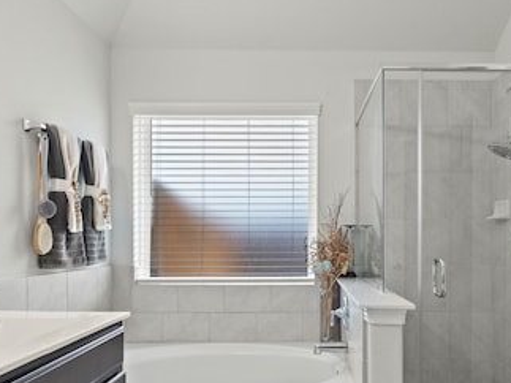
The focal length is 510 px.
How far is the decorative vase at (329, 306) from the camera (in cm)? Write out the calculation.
Opposite edges: (334, 282), (334, 341)
True size: about 34.5 cm
Apparent size = 341 - 282 = 59 px
Depth = focal length * true size / apparent size = 510 * 34.5 / 59 = 298.2 cm
